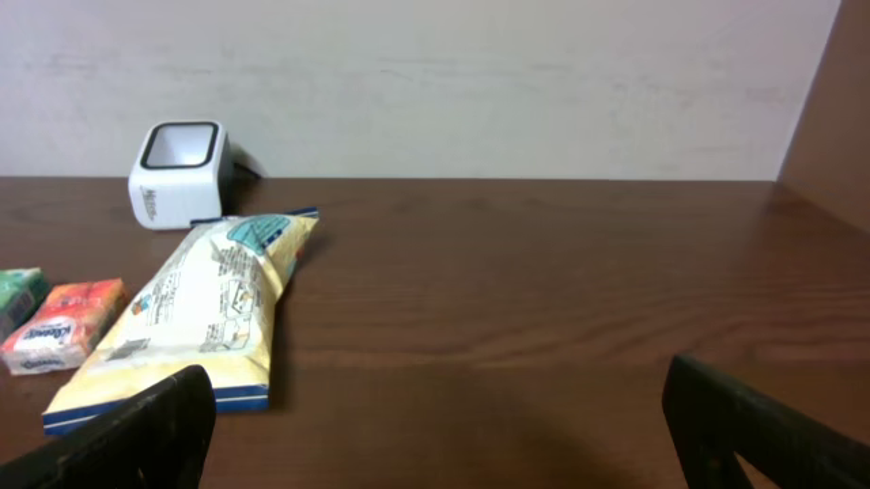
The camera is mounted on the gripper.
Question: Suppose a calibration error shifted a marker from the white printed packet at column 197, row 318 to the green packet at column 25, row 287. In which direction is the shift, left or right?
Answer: left

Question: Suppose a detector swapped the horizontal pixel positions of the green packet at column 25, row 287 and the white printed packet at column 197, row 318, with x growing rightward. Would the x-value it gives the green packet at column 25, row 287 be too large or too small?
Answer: too large

